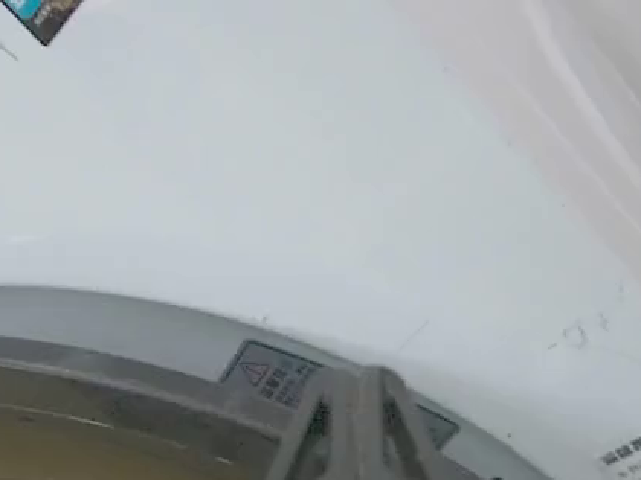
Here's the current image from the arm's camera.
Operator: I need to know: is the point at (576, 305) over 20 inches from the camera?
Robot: No.
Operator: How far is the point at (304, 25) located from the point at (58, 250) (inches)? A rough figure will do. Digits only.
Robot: 4
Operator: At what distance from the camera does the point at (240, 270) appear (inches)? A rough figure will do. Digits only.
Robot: 9
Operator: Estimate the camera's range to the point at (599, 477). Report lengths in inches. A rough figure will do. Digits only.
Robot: 9
